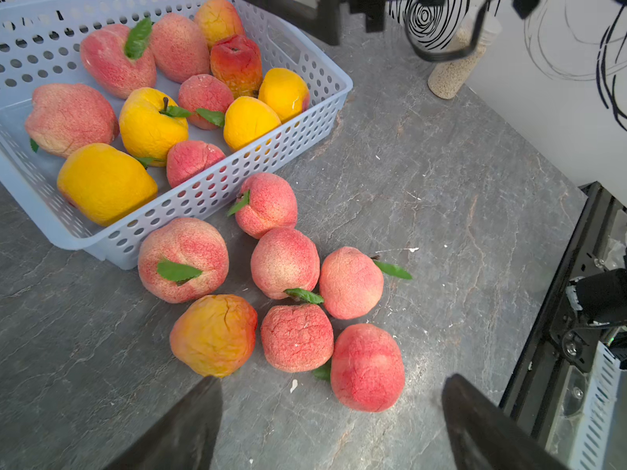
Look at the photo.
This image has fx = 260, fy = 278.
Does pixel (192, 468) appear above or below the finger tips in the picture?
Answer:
Below
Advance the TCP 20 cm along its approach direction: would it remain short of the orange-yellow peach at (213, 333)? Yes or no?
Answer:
No
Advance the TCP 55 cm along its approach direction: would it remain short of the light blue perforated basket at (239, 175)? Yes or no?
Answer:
No
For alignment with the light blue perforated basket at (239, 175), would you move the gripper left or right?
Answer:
Left
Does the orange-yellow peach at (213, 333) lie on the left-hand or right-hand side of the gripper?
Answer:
Left
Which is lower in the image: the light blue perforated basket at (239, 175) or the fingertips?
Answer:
The fingertips
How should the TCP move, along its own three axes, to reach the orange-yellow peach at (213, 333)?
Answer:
9.3 cm left, 7.0 cm down and 9.2 cm forward
